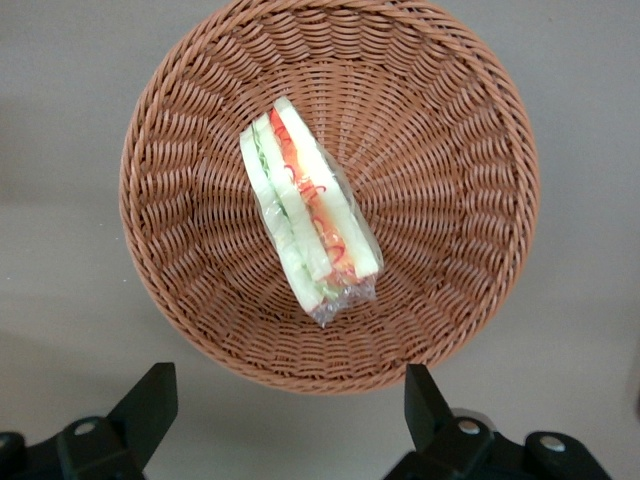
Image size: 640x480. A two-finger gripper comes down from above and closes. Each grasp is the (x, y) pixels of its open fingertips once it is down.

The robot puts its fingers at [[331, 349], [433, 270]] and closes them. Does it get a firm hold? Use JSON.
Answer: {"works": false, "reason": "misses"}

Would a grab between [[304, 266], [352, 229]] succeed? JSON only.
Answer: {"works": false, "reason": "too_narrow"}

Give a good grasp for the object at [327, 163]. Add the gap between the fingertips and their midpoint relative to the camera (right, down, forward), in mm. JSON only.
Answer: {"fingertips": [[276, 274], [362, 195]], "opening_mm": 69, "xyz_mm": [-3, -5, 228]}

